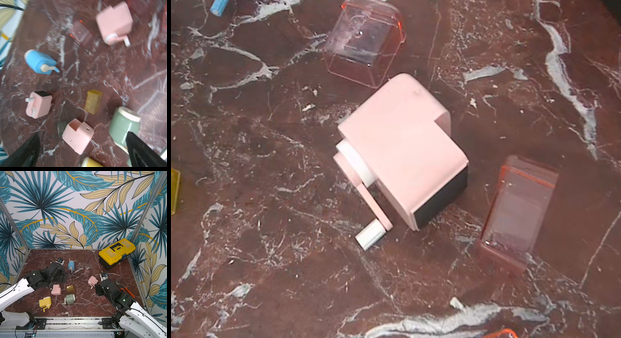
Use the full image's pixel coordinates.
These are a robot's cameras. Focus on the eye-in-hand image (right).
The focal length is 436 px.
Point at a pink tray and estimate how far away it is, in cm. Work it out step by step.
Location: (520, 212)
Edge pixels: (500, 259), (533, 162)
Size in pixels = sqrt((533 - 500)^2 + (259 - 162)^2) = 102 px
Actual size: about 5.7 cm
Distance = focal length * actual size / size in pixels = 436 * 5.7 / 102 = 24.4 cm
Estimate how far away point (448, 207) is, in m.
0.31
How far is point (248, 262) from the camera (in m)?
0.32
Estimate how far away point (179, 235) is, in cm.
33.6
